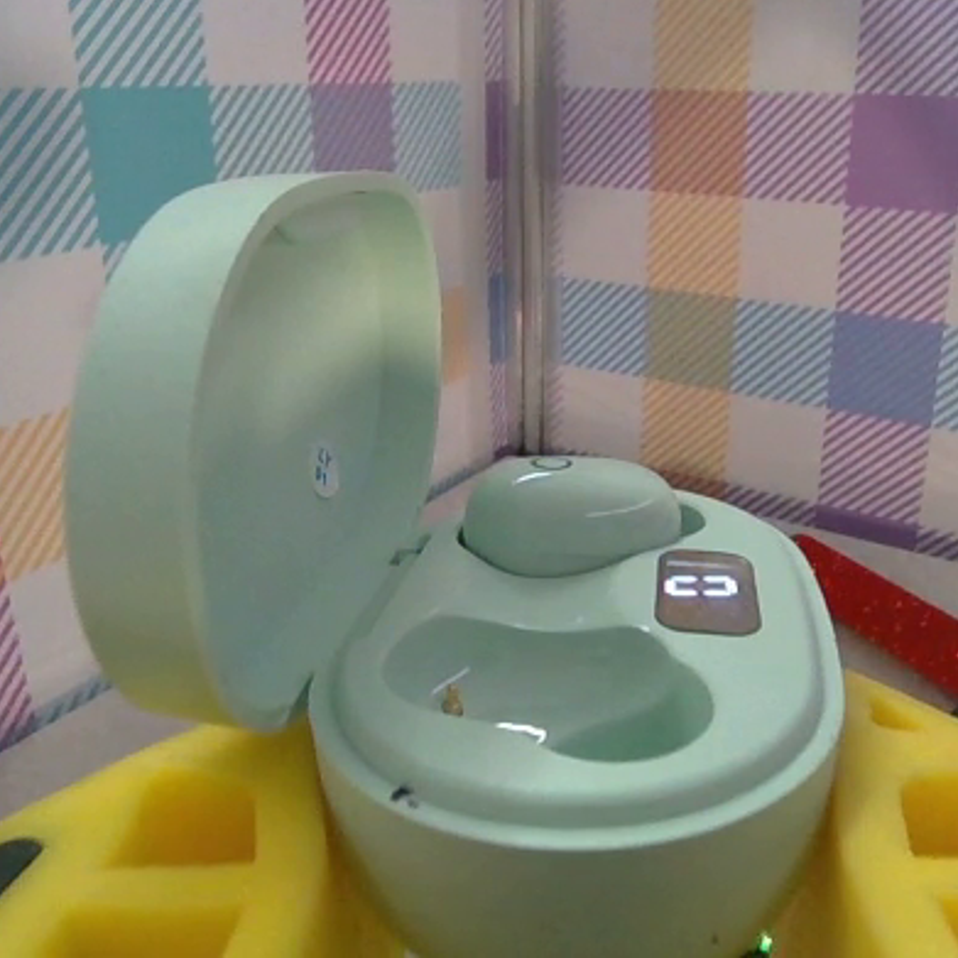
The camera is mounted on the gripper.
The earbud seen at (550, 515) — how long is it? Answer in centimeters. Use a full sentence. From one end to the other, the earbud seen at (550, 515) is roughly 2.0 cm.
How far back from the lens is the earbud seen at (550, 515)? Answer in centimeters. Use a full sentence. The camera sees the earbud seen at (550, 515) at a depth of 8.6 cm.
